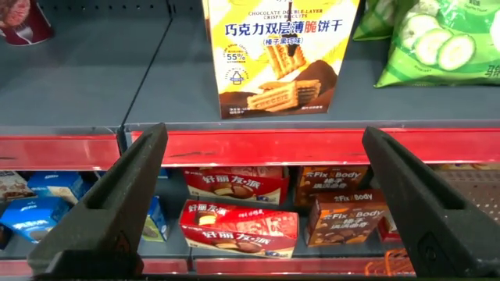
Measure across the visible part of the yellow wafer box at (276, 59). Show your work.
Physical size ~ 11.5 cm
Edge pixels: (214, 59), (342, 59)
Size in the image = 342 - 214 = 128 px
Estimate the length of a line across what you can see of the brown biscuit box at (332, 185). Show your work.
Physical size ~ 13.6 cm
Edge pixels: (298, 186), (358, 185)
Size in the image = sqrt((358 - 298)**2 + (186 - 185)**2) = 60 px
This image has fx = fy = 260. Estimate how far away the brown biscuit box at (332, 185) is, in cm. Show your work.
Distance from the camera = focal length * physical size / size in the image = 260 * 13.6 / 60 = 58.9 cm
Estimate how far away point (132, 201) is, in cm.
8.3
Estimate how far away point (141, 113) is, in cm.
28.1
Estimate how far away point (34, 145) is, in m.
0.258
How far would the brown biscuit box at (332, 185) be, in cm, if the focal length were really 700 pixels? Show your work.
Distance from the camera = focal length * physical size / size in the image = 700 * 13.6 / 60 = 158.7 cm
